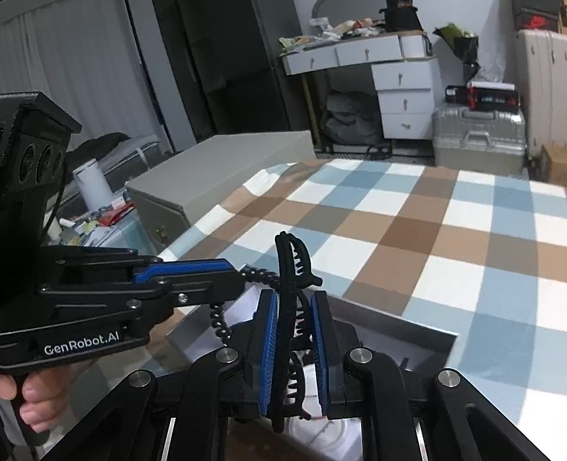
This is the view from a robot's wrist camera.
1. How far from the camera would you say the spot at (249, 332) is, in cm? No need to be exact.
9 cm
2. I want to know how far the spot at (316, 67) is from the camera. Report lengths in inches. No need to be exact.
62 in
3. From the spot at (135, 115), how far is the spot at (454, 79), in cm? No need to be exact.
314 cm
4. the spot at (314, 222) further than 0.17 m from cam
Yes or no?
yes
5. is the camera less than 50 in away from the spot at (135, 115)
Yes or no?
no
